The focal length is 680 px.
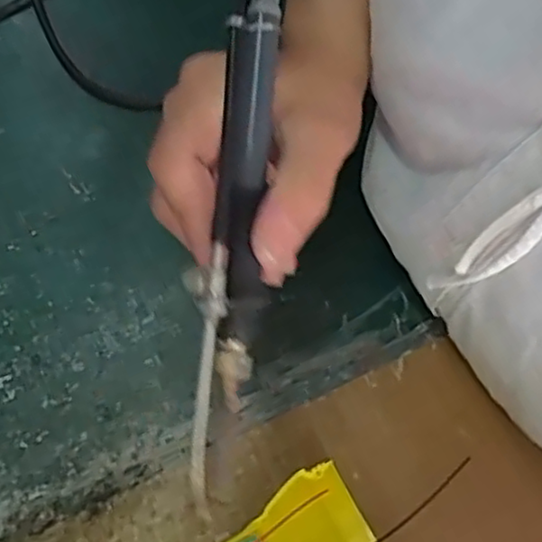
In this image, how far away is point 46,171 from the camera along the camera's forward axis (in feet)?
1.13

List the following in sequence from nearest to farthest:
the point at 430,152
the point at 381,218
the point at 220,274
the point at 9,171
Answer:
the point at 220,274
the point at 430,152
the point at 381,218
the point at 9,171

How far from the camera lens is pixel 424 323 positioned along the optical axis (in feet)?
1.07

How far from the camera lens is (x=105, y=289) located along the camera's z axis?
328 mm

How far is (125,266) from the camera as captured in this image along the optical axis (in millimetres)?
332

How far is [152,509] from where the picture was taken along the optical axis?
0.29 meters

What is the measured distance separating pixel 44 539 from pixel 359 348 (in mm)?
156

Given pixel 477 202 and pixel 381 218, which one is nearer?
pixel 477 202

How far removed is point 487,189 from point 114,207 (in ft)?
0.61

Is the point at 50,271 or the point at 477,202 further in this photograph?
the point at 50,271

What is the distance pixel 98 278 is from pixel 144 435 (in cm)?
7.7

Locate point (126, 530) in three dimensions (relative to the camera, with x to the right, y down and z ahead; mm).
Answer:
(-60, 104, 290)

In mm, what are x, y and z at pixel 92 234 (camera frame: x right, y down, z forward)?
(-90, -19, 336)

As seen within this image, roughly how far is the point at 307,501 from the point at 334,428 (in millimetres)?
41

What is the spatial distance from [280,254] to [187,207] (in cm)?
3.6

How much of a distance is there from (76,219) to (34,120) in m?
0.06

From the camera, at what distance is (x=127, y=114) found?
355 millimetres

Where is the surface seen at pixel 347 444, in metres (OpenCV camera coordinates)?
(0.032, 0.073, 0.304)

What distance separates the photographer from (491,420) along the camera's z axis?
31.4cm

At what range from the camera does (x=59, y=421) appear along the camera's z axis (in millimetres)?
308

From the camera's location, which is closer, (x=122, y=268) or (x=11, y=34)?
(x=122, y=268)

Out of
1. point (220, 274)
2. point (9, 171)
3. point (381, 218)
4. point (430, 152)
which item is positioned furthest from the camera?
point (9, 171)

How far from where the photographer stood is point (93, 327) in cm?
32.3
